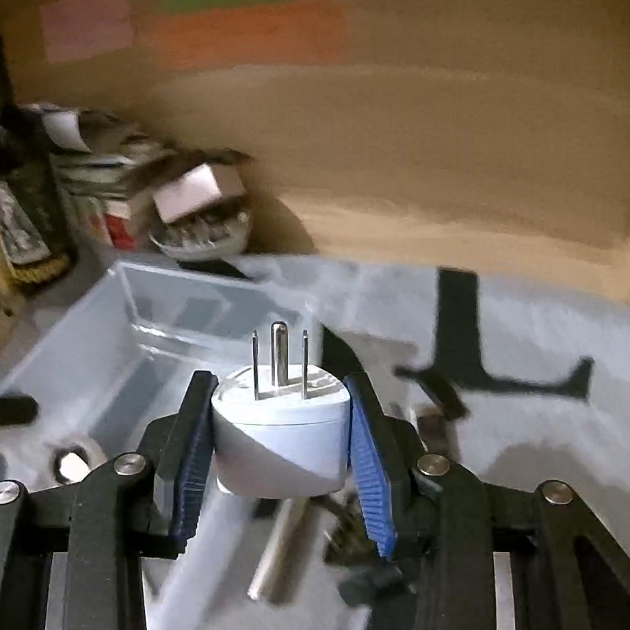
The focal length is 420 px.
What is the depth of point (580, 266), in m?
0.376
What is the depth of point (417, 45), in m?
0.328
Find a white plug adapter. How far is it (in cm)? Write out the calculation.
Position in the image: (278, 416)
Edges: (213, 412), (349, 407)
Size in pixels = sqrt((349 - 213)^2 + (412 - 407)^2) = 136 px
Actual size ≈ 3.5 cm
Depth = focal length * actual size / size in pixels = 420 * 3.5 / 136 = 10.8 cm
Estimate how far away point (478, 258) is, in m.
0.420
